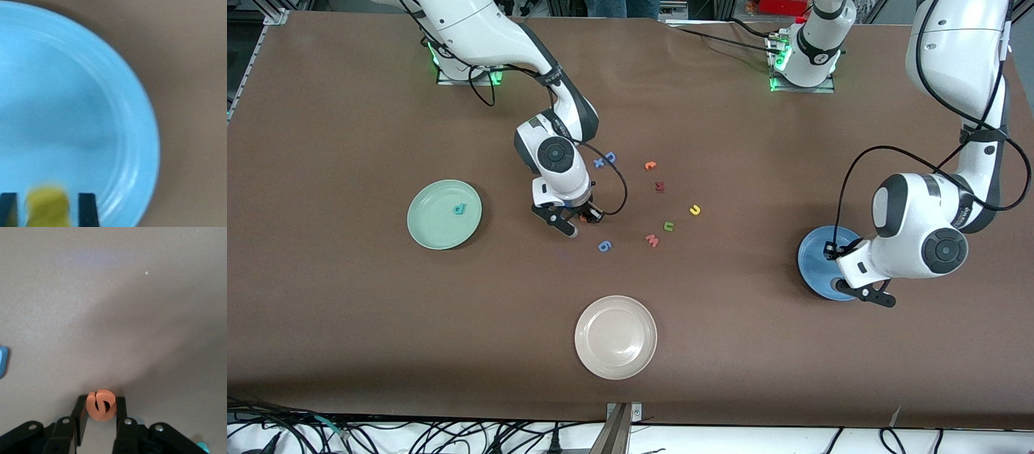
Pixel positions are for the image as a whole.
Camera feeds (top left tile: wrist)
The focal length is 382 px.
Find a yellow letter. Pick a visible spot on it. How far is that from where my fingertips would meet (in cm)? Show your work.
Where the fingertips would meet: at (47, 215), depth ≈ 16.4 cm
Yellow letter: at (47, 214), depth ≈ 22.0 cm
Forward = object depth − fingertip depth = 22.0 − 16.4 = 5.6 cm
Right of the fingertips ≈ -0.3 cm
Down from the fingertips ≈ 2.1 cm
Distance = √(forward² + right² + down²) = √(5.6² + (-0.3)² + 2.1²) = 6.0 cm
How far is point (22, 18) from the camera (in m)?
0.208
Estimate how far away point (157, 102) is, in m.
0.245
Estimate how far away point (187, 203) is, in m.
0.270
